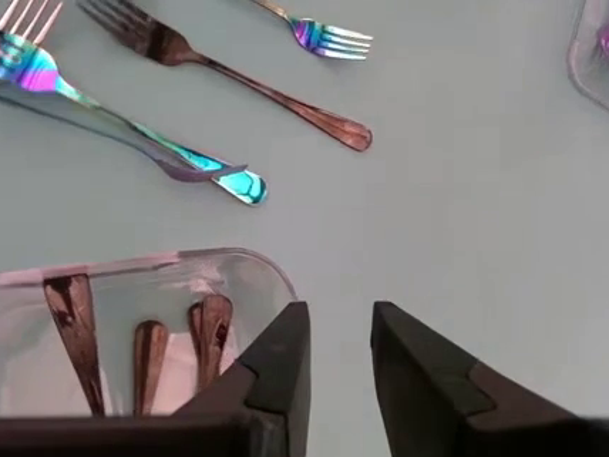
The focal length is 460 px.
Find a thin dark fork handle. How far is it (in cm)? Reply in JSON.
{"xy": [349, 133], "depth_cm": 33.6}
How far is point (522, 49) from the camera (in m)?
0.397
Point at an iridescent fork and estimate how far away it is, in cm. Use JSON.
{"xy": [4, 57], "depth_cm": 25.7}
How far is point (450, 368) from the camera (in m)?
0.074
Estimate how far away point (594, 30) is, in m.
0.424
